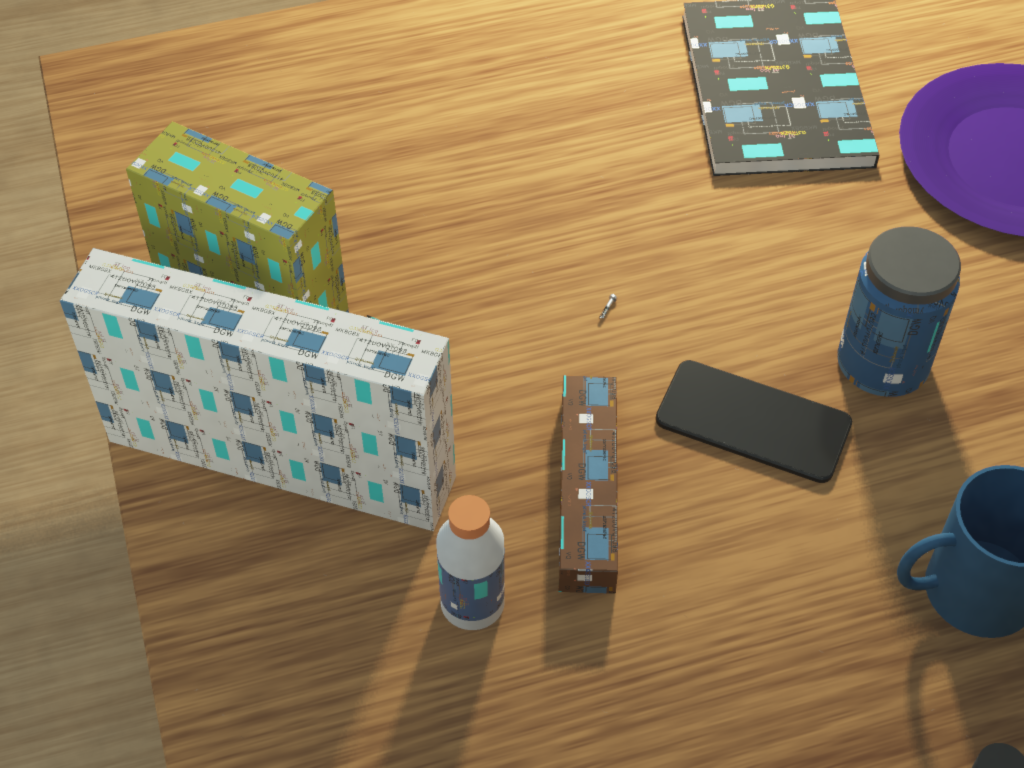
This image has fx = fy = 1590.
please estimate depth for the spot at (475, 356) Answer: It's roughly 1.40 meters from the lens.
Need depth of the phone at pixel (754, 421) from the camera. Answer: The depth is 1.35 meters.
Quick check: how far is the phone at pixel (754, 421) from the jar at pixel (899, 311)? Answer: Just about 0.16 meters.
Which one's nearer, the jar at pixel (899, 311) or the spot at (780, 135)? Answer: I'd say the jar at pixel (899, 311).
